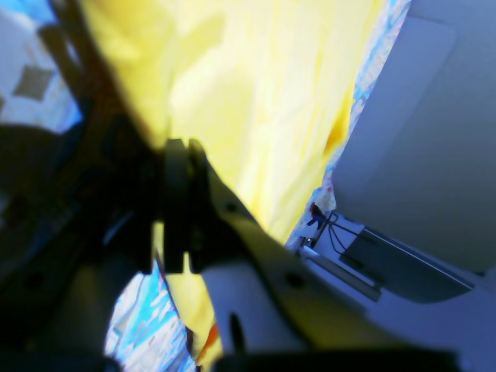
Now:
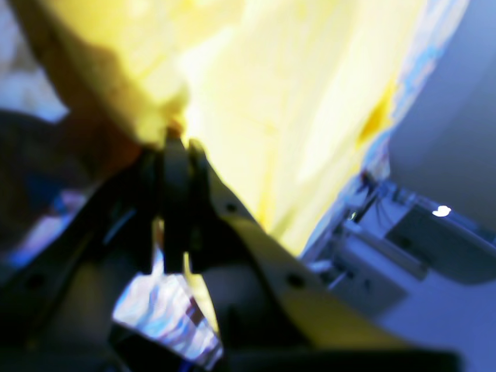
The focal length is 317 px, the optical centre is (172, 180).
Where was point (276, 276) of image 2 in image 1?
on the gripper
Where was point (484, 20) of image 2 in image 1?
[403, 69]
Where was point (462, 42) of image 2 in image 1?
[387, 88]
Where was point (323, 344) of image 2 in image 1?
on the gripper
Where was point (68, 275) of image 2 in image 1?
on the gripper
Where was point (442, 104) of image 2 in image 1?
[376, 142]
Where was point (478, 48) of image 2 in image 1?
[402, 93]
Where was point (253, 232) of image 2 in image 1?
on the gripper
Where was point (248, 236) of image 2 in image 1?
on the gripper
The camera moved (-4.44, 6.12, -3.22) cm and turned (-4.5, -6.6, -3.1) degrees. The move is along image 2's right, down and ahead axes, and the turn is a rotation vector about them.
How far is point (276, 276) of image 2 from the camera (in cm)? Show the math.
In image 1: it moves with the camera, so can't triangulate
Estimated depth ≈ 6.4 cm
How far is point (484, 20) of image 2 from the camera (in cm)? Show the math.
In image 1: (403, 69)
Lens distortion: too large to triangulate
Estimated depth ≈ 61.0 cm
